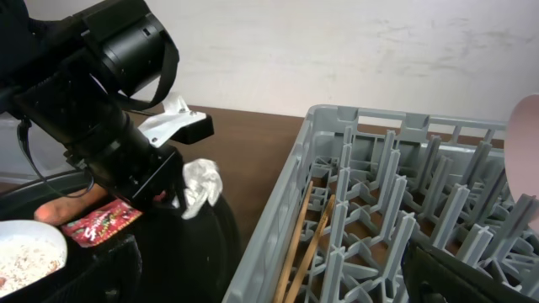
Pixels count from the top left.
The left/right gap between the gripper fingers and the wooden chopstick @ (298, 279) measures 3 cm to the right.
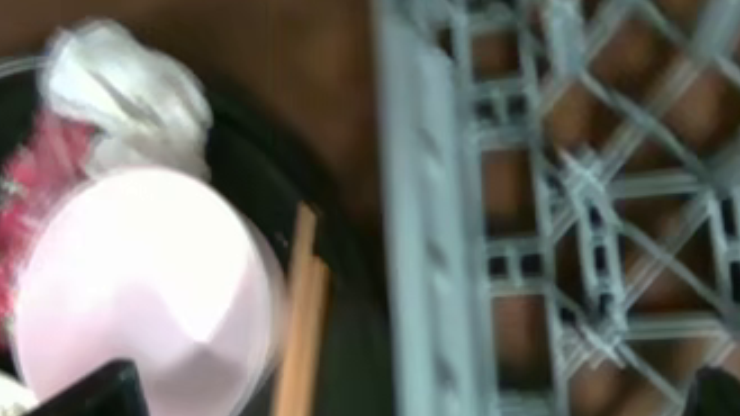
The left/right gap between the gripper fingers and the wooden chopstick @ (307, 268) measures 4 cm to the left.
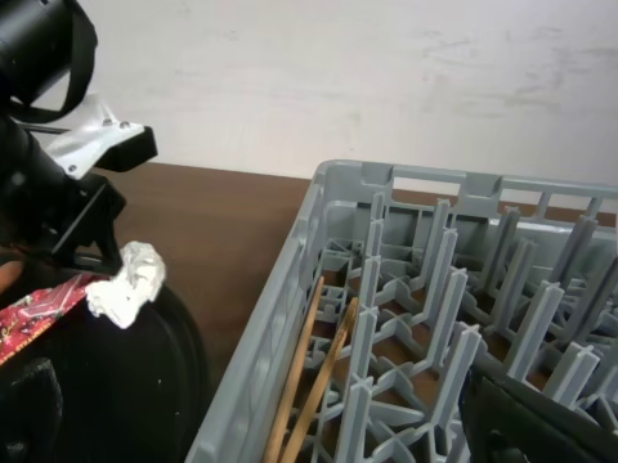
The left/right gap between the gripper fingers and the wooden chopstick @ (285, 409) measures 2 cm to the right.
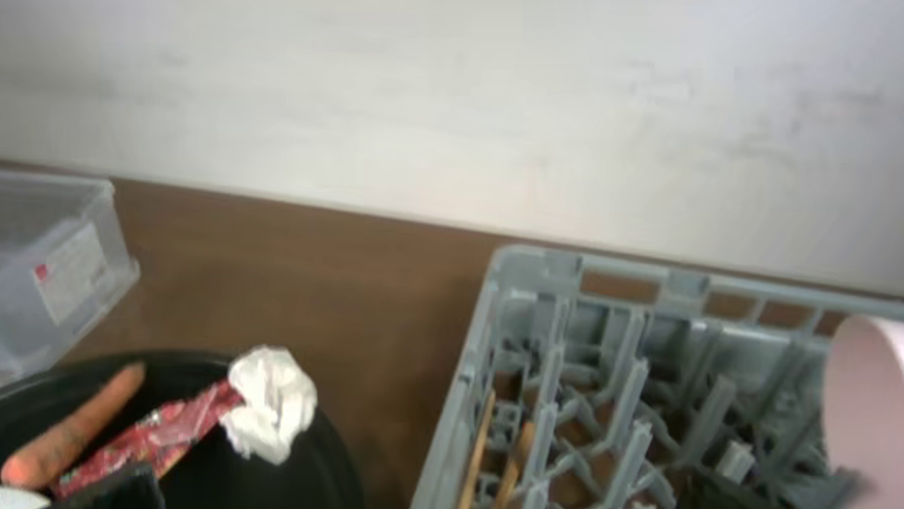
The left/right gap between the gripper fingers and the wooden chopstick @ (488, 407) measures 6 cm to the right.
